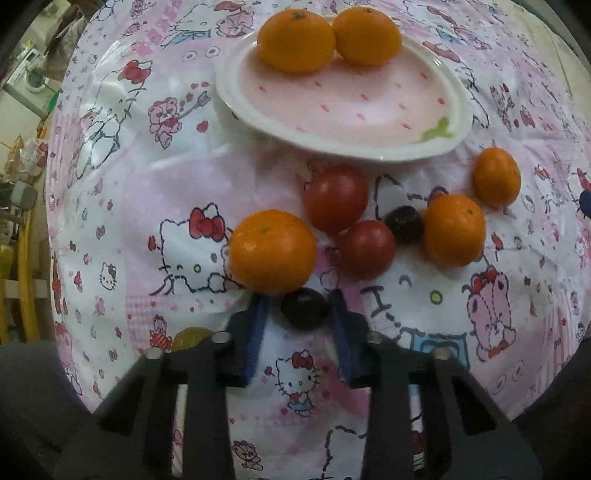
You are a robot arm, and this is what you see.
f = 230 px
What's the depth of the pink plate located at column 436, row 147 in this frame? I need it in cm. 10.9
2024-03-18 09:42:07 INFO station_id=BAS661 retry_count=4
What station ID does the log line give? The station ID in the log line is BAS661.
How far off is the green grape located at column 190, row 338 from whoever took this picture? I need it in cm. 10.3
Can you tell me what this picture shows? A black two-fingered gripper reaches over a table with a pink and white Hello Kitty cloth, where orange citrus fruits, small red tomatoes and dark round fruits lie near a plate holding two more oranges.
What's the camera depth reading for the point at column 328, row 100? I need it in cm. 14.8
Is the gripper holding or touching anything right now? It appears to have a small, dark round object between its fingertips.
